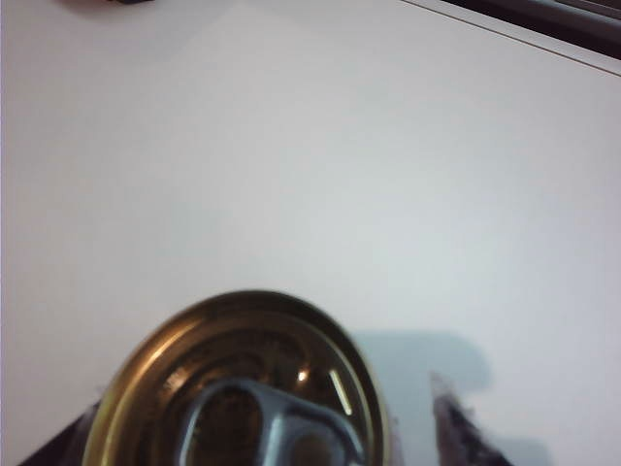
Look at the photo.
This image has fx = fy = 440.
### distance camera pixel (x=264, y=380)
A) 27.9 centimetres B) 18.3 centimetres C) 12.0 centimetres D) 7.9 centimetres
D) 7.9 centimetres

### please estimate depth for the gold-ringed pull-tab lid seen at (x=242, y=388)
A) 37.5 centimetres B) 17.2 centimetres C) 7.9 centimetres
C) 7.9 centimetres

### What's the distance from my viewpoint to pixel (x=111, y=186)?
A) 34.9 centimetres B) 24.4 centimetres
A) 34.9 centimetres

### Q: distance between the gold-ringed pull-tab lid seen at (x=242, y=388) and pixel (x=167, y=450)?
1.6 centimetres

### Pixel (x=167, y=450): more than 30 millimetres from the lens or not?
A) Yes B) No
A) Yes

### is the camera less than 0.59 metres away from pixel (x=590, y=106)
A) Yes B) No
A) Yes

